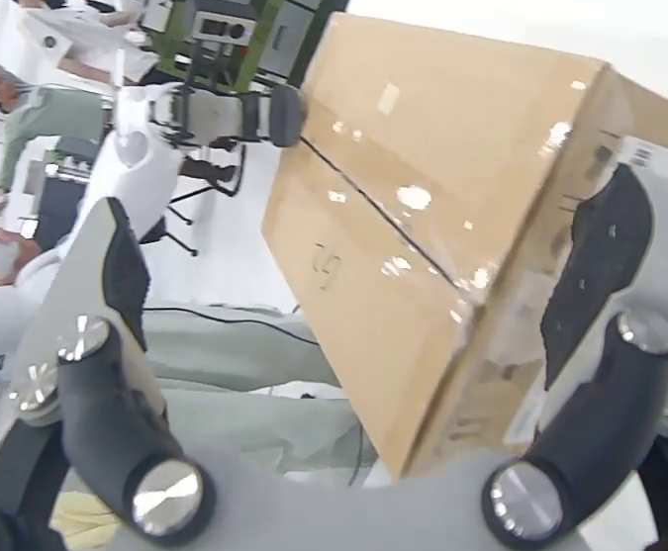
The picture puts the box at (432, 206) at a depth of 25.8 centimeters.
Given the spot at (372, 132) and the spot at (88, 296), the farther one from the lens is the spot at (372, 132).
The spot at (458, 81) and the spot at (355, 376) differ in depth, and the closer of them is the spot at (458, 81).
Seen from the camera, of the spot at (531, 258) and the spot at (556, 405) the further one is the spot at (531, 258).
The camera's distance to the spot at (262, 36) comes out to 174.3 centimeters.
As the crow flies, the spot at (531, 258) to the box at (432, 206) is 6.6 centimeters.
